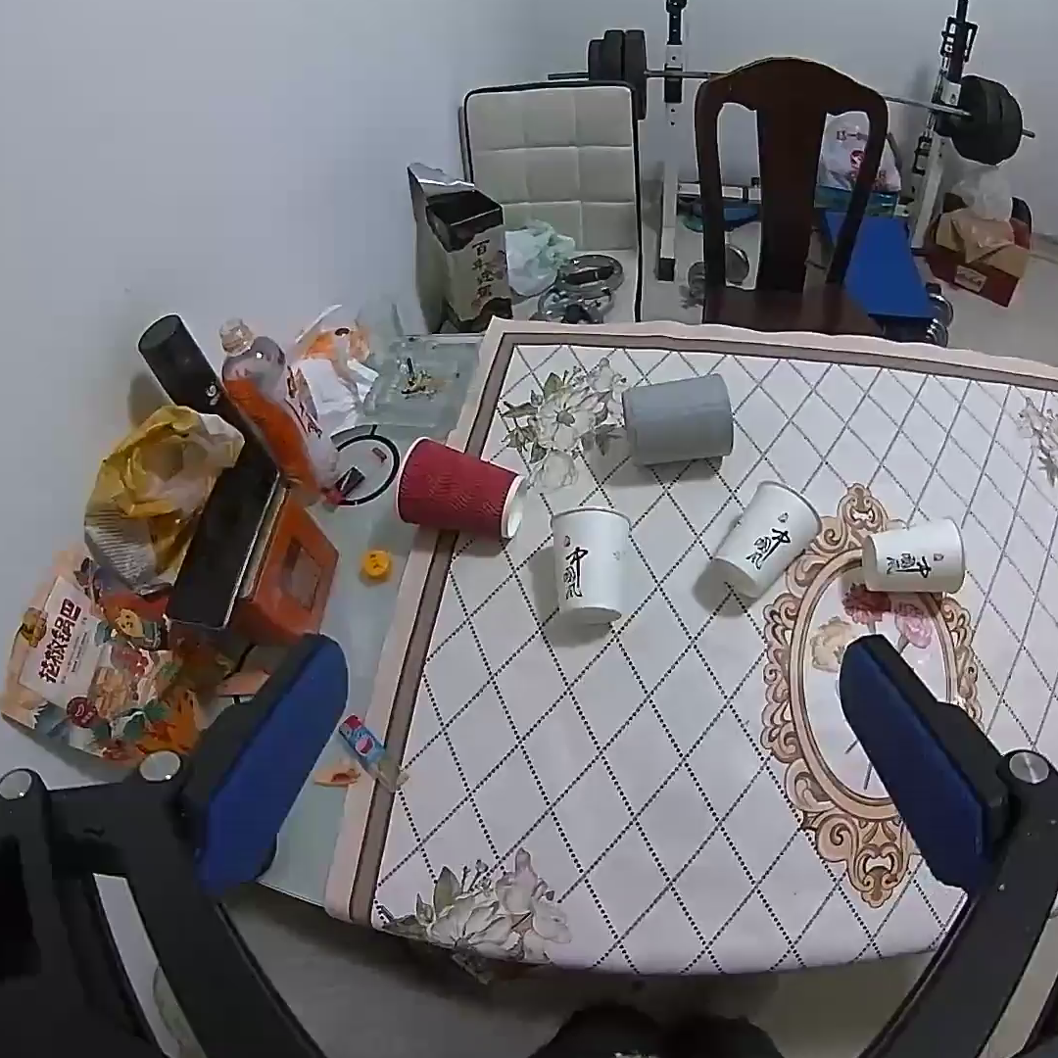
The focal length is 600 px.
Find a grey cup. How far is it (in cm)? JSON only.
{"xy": [669, 419], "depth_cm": 58.1}
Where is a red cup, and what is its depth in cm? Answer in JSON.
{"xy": [451, 490], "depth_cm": 55.1}
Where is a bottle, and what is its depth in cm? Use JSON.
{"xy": [266, 388], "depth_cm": 51.7}
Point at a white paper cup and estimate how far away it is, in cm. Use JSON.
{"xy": [778, 525], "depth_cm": 51.1}
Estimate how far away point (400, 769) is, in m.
0.456
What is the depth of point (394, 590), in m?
0.570
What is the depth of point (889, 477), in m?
0.606
